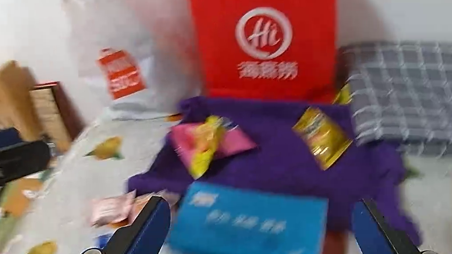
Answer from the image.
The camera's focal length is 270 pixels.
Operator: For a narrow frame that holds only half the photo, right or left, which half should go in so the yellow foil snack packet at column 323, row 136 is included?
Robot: right
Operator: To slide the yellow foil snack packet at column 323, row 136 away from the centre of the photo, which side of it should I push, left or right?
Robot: left
